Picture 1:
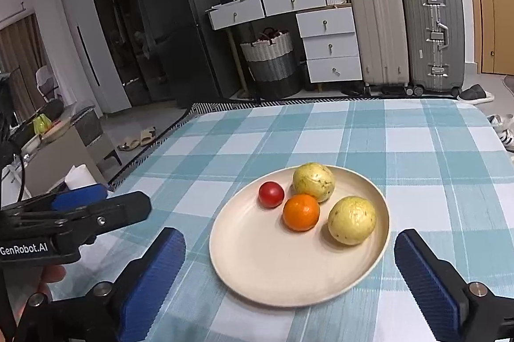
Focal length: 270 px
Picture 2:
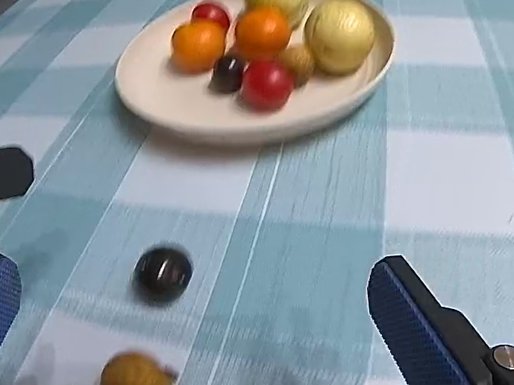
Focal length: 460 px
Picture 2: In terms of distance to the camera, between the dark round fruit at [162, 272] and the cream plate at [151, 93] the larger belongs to the cream plate.
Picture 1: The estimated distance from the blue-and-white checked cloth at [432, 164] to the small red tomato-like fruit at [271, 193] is 0.248 m.
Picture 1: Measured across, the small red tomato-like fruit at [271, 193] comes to 0.036 m.
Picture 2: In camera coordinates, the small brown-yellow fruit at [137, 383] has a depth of 0.167 m.
